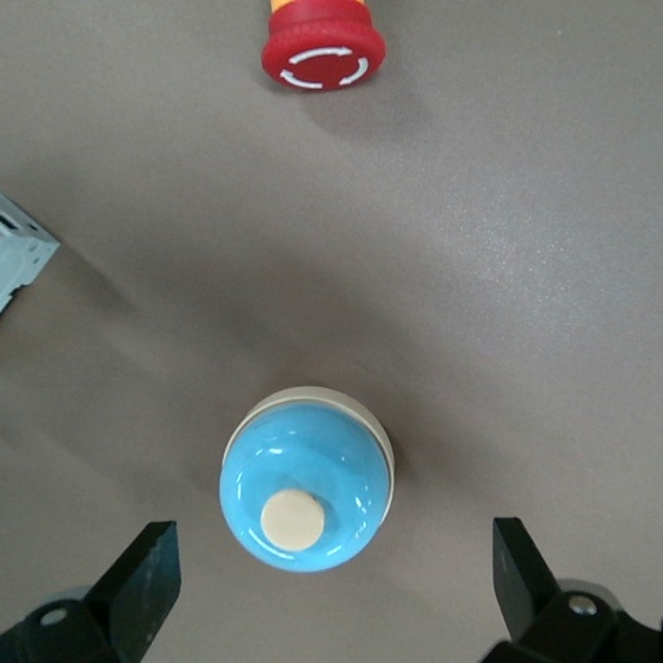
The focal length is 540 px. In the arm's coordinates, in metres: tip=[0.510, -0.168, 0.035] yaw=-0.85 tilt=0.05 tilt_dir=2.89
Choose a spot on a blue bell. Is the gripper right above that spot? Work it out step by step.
Blue bell: pixel (300, 478)
Spot straight below the gripper: (336, 520)
Offset right in the picture ≈ -0.011 m
Offset up in the picture ≈ 0.013 m
Picture right, in the arm's axes = (cos(yaw), sin(yaw)) = (cos(-0.85), sin(-0.85)) = (0.660, -0.751)
Picture up, in the arm's axes = (-sin(yaw), cos(yaw)) = (0.751, 0.660)
Move = offset right × picture right + offset up × picture up = -0.011 × (0.660, -0.751) + 0.013 × (0.751, 0.660) = (0.003, 0.017) m
New position = tip + move = (0.510, -0.168) + (0.003, 0.017) = (0.513, -0.151) m
Distance to move = √(0.003² + 0.017²) = 0.017 m
Lined up (within 0.02 m)? 0.017 < 0.02, so yes
